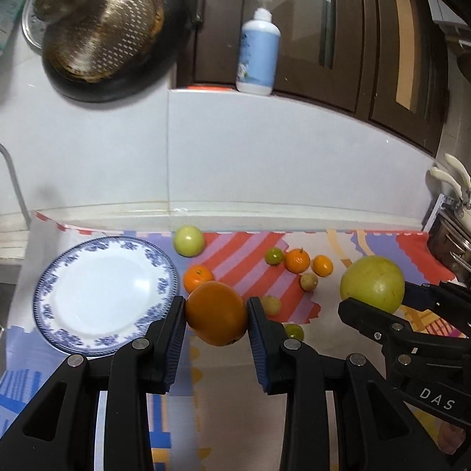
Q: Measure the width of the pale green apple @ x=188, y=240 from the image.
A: 50 mm
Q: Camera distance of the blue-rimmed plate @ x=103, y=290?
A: 277 mm
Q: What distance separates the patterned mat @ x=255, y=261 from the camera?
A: 351 mm
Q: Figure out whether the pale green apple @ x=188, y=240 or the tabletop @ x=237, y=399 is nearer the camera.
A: the tabletop
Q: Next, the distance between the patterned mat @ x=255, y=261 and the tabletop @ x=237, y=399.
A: 215 mm
